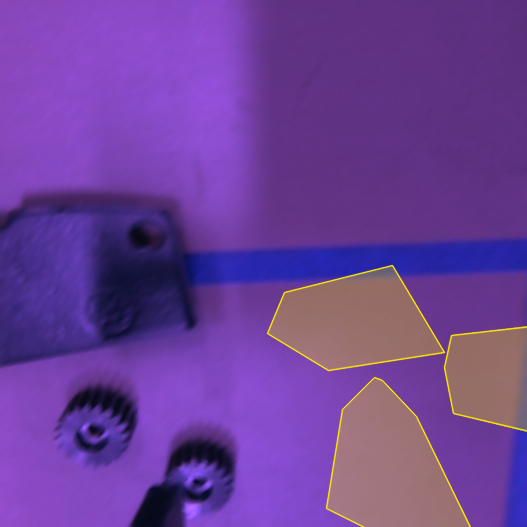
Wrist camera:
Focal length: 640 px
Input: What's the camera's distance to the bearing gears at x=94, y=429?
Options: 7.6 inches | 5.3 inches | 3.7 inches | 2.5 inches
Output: 7.6 inches
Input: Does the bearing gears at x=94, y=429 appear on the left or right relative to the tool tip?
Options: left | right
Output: left
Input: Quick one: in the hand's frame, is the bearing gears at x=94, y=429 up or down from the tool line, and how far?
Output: up by 0.2 inches
